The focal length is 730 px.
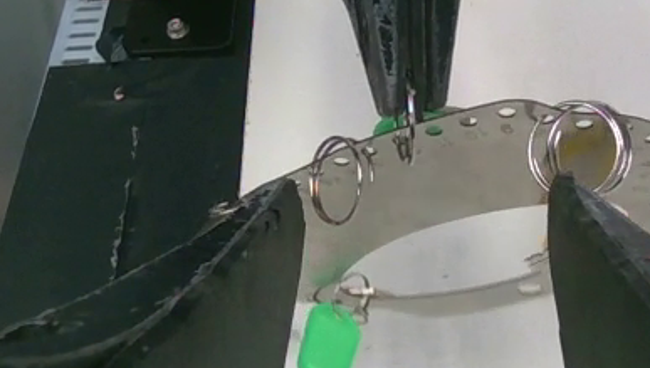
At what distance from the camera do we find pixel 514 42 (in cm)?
45.1

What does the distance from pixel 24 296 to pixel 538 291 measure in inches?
10.43

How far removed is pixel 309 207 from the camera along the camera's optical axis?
18.2cm

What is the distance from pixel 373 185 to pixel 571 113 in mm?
51

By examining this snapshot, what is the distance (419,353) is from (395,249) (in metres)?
0.056

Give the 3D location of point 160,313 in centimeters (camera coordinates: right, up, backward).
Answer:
(-1.8, -1.4, -8.5)

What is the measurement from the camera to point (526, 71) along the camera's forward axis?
0.439 metres

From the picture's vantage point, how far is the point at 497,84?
437 millimetres

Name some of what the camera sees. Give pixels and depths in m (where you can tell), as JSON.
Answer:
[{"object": "yellow tag", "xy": [578, 145], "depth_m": 0.164}, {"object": "green tag", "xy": [331, 350]}]

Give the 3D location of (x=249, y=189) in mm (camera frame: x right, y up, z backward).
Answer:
(-41, -2, -423)

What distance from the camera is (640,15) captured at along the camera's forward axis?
45.2 centimetres

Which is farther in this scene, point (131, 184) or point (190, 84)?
point (190, 84)

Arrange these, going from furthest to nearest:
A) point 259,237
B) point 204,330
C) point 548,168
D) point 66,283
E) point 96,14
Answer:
1. point 96,14
2. point 66,283
3. point 548,168
4. point 259,237
5. point 204,330

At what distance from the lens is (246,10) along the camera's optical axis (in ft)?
1.600

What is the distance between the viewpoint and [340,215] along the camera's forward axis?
0.186m

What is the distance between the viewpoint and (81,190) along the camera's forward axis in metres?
0.433

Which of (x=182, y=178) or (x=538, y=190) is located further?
(x=182, y=178)

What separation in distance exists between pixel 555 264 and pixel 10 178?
0.378 meters
